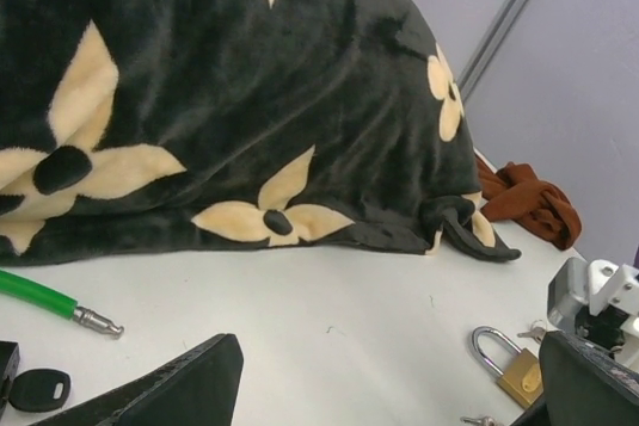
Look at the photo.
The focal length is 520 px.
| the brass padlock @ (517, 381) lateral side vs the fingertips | right |
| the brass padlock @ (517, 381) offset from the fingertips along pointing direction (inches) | 6.2 |
